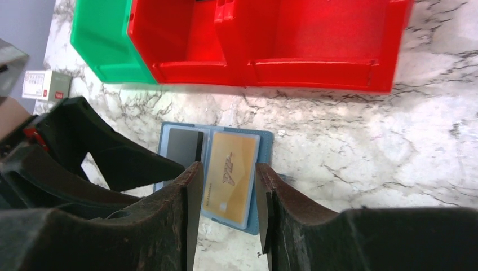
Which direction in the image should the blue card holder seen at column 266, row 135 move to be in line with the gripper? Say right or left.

left

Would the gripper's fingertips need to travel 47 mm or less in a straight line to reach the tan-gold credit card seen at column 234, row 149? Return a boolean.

false

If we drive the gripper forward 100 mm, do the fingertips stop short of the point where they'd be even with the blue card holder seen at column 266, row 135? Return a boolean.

false

